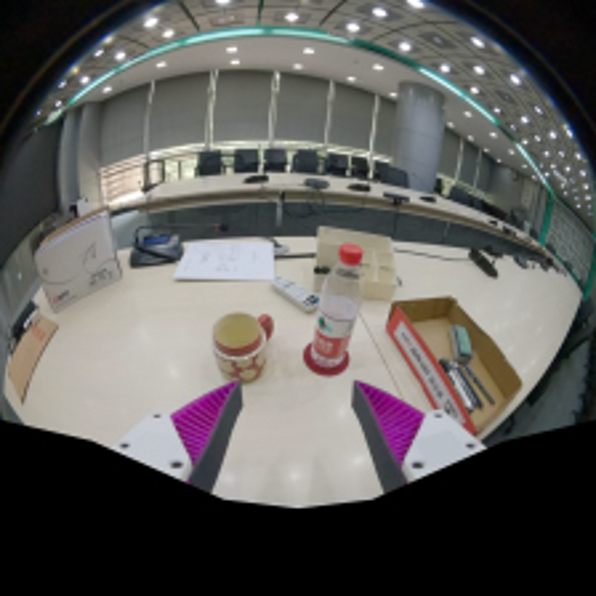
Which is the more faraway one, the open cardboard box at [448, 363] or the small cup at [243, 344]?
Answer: The open cardboard box is further.
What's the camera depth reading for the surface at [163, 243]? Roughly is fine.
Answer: About 27 inches from the camera.
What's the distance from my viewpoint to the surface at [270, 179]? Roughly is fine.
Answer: That's 75 inches.
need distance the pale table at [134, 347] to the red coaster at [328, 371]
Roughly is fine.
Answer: 16 inches
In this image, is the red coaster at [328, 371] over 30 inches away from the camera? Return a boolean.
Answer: False
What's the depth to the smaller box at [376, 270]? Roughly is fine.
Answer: Close to 23 inches.
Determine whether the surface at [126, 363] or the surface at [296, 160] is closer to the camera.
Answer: The surface at [126, 363], by the look of it.
